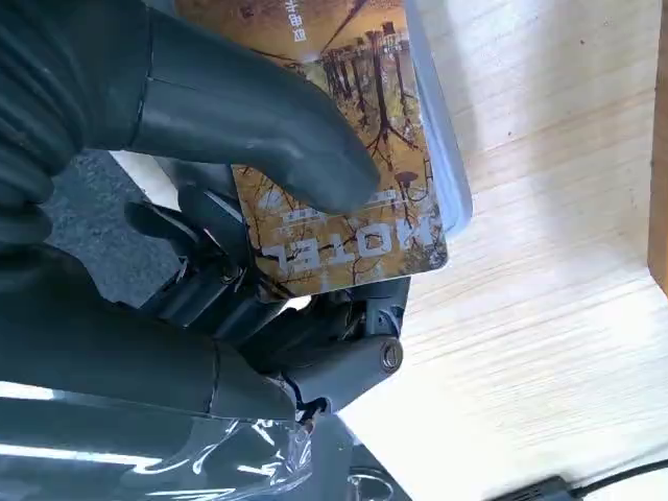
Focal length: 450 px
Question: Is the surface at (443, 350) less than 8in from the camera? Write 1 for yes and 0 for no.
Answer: 0

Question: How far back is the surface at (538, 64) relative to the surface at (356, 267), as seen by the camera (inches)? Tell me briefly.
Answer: Around 2.0in deeper.

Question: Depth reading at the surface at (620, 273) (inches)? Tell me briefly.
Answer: Estimated at 9.9in.

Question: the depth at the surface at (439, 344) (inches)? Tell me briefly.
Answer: 11.4in, roughly.

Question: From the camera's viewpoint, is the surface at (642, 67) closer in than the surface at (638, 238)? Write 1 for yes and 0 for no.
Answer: 1

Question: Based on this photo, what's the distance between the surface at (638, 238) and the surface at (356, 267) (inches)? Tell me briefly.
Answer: Estimated: 7.6in.

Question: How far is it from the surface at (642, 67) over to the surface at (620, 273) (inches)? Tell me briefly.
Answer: Best guess: 4.7in.

